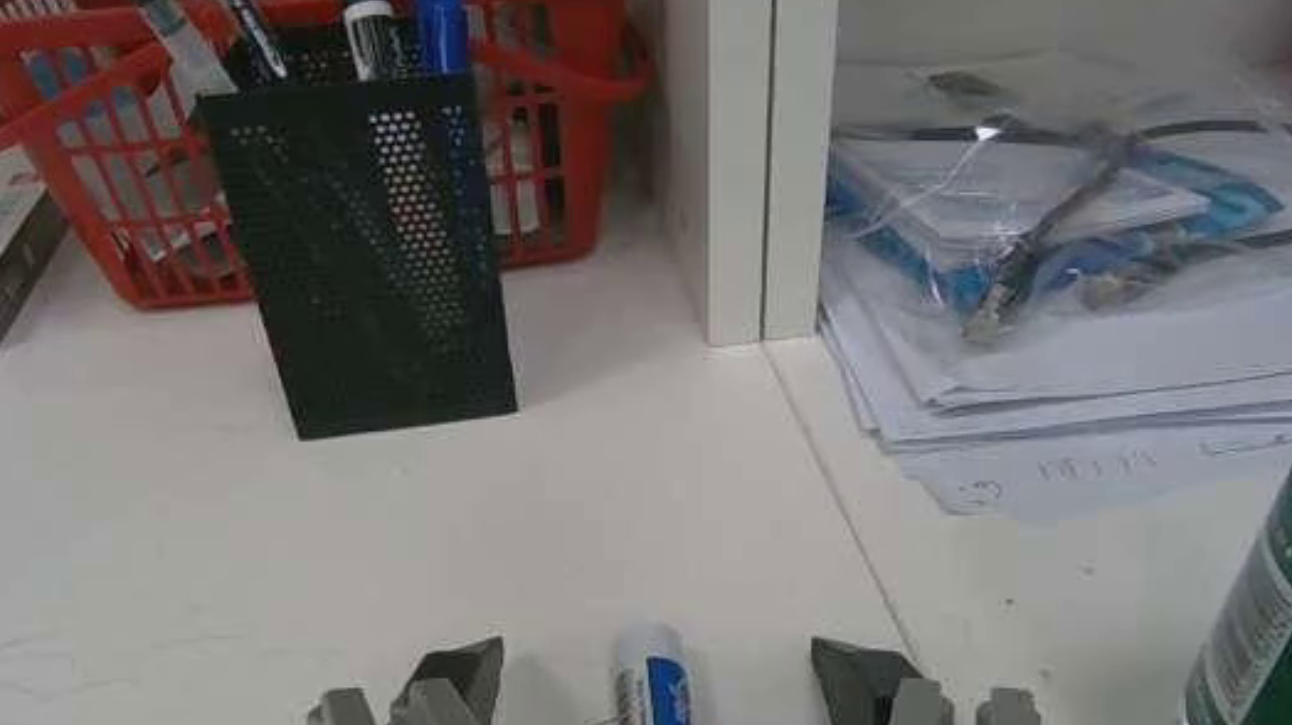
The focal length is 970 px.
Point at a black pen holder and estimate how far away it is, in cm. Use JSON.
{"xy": [353, 181], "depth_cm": 26.2}
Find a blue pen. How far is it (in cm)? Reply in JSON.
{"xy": [440, 8], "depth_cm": 29.3}
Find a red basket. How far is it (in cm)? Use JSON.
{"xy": [67, 60], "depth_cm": 31.4}
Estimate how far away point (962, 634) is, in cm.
23.1
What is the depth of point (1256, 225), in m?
0.347
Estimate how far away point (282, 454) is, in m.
0.305
